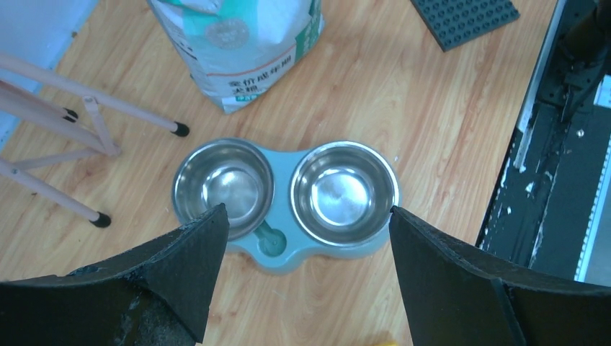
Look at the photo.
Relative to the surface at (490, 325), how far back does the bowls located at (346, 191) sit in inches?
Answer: about 14.1 inches
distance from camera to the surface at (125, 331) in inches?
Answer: about 2.6 inches
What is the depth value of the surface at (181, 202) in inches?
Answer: about 15.8 inches
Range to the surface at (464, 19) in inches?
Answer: about 18.7 inches
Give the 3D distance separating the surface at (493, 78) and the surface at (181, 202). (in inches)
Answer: about 18.8 inches
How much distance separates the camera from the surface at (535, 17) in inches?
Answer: about 18.8 inches
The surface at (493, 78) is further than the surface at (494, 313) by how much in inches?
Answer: about 15.5 inches
